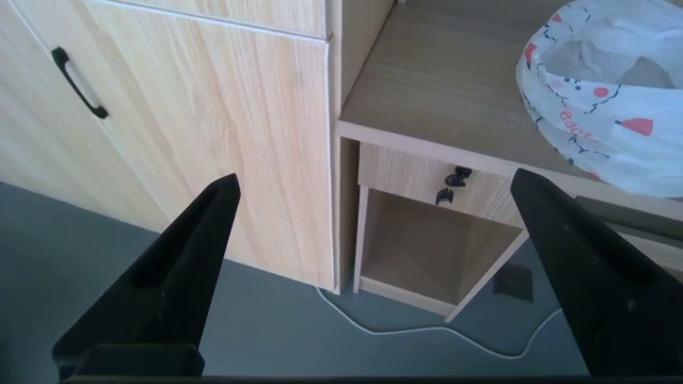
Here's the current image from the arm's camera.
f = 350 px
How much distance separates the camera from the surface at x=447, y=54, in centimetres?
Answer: The depth is 54.9cm.
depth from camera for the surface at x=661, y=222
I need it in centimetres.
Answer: That's 47.6cm.
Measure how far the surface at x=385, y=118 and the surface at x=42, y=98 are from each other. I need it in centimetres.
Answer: I get 63.7cm.
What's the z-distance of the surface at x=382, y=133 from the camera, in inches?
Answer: The camera is 17.9in from the surface at x=382, y=133.
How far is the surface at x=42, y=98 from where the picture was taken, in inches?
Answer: 25.0in or so.
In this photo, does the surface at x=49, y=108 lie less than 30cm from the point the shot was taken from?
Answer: no
